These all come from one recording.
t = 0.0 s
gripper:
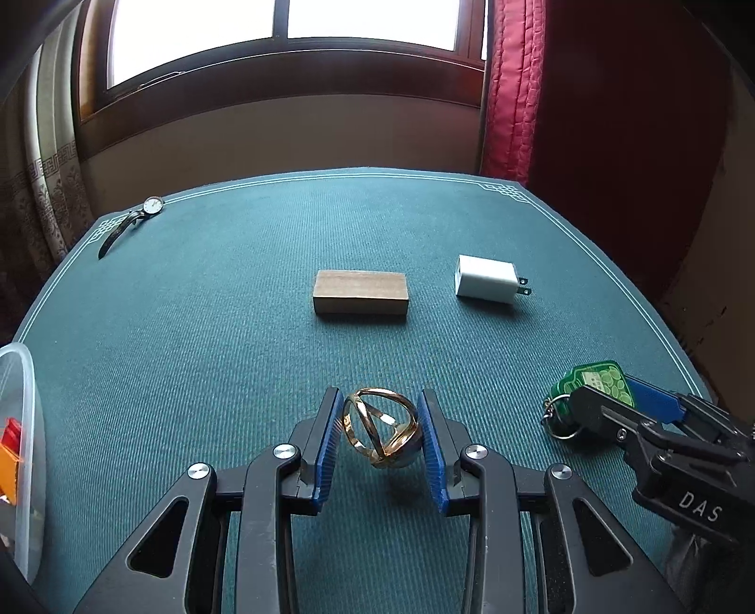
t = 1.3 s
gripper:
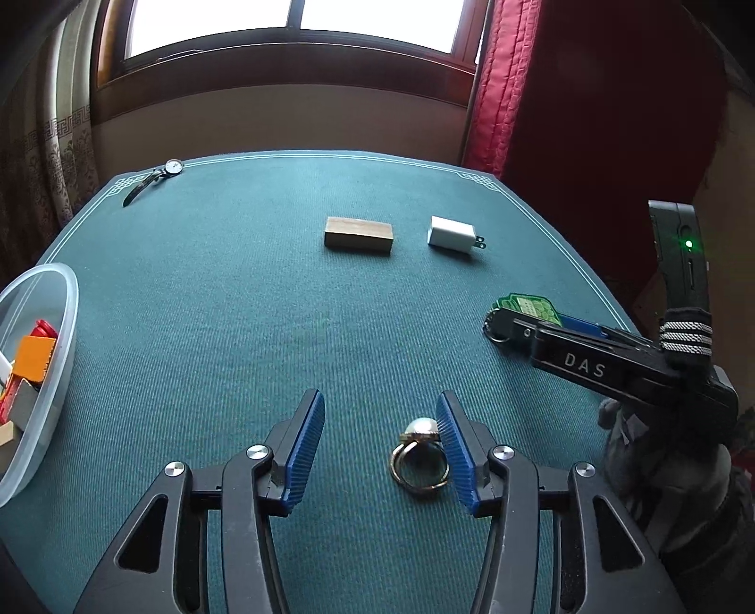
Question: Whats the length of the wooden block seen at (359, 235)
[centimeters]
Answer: 5.8

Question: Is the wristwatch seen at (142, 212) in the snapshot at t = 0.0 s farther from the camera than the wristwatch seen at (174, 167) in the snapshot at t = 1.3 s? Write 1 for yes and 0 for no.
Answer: 0

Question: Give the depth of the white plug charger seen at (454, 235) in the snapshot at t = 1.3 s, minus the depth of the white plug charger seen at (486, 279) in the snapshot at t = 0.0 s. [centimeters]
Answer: 6.9

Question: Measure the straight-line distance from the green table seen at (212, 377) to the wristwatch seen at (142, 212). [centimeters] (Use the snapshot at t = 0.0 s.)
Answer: 31.5

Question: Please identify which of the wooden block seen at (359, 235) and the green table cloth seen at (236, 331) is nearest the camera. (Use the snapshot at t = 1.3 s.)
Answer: green table cloth

